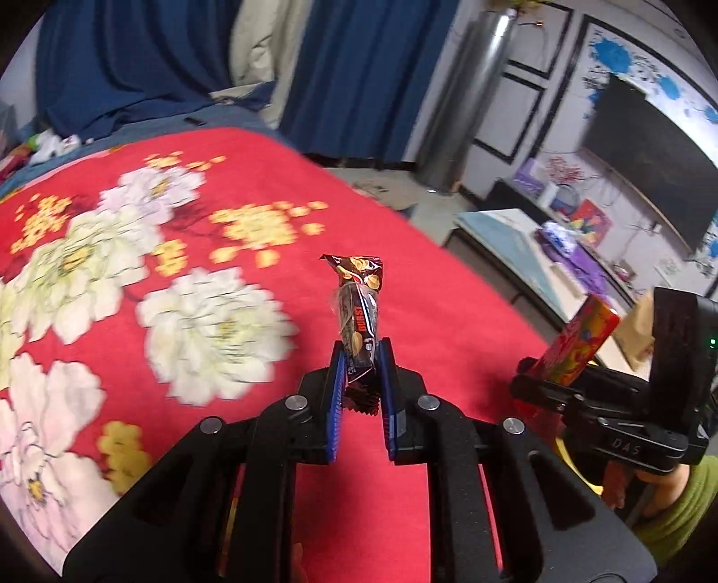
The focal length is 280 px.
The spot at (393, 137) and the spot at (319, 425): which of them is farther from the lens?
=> The spot at (393, 137).
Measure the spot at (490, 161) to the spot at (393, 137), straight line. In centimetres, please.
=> 89.8 centimeters.
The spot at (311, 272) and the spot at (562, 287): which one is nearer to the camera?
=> The spot at (311, 272).
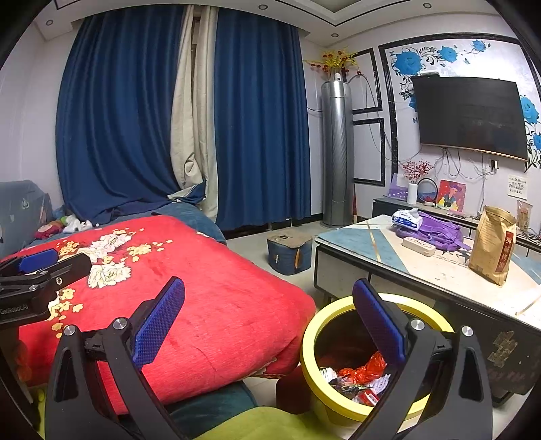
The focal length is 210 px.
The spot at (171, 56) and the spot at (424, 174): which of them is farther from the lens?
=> The spot at (424, 174).
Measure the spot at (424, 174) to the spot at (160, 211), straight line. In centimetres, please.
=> 235.2 centimeters.
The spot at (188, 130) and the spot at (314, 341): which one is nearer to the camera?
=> The spot at (314, 341).
